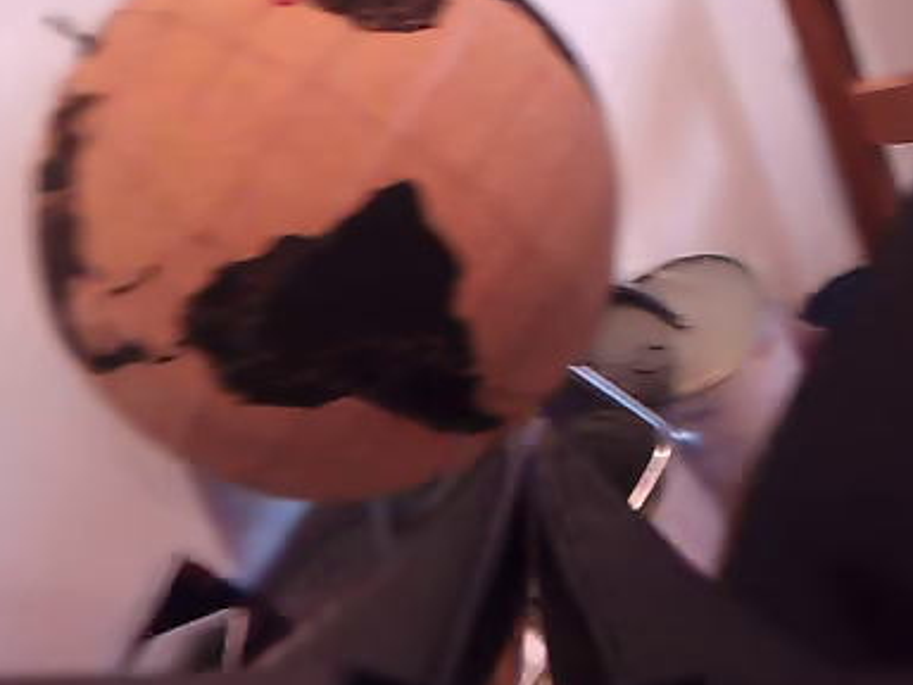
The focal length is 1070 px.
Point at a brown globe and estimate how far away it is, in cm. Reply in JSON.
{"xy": [324, 191], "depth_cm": 37.3}
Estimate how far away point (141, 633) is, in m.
0.44
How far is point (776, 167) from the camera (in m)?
0.94
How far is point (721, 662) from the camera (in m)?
0.08
